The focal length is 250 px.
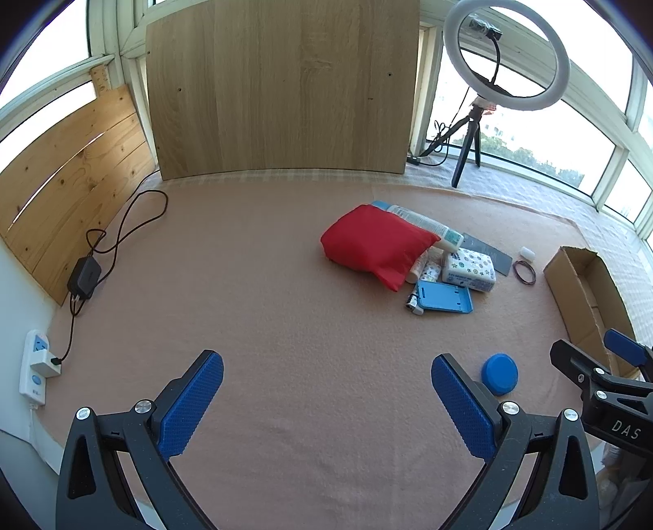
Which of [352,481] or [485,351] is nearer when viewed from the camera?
[352,481]

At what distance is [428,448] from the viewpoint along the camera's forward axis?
178 mm

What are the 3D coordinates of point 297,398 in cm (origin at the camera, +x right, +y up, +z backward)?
(-2.8, -12.7, -21.5)

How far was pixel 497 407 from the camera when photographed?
0.197ft

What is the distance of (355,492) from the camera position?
0.154 metres

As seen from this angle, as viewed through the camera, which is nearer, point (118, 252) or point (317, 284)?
point (317, 284)

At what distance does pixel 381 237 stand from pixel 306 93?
0.318 metres

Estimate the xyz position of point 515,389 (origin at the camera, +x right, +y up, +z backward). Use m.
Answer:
(0.223, -0.142, -0.207)

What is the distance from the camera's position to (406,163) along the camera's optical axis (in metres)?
0.519

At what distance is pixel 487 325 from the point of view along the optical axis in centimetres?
26.4

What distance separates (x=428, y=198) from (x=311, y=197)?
0.701ft

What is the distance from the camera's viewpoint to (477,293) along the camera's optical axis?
296mm

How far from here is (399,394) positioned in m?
0.218

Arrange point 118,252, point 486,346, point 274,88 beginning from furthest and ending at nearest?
1. point 274,88
2. point 118,252
3. point 486,346

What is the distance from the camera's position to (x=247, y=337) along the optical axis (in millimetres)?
256

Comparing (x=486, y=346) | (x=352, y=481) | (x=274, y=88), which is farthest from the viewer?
(x=274, y=88)

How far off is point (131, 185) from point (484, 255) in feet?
2.396

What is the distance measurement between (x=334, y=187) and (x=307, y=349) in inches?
11.73

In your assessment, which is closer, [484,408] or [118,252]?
[484,408]

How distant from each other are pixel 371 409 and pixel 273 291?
0.172 metres

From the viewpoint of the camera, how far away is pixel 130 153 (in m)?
0.430

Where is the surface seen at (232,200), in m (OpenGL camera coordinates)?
(-0.166, 0.115, -0.416)

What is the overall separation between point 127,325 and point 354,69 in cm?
54.5
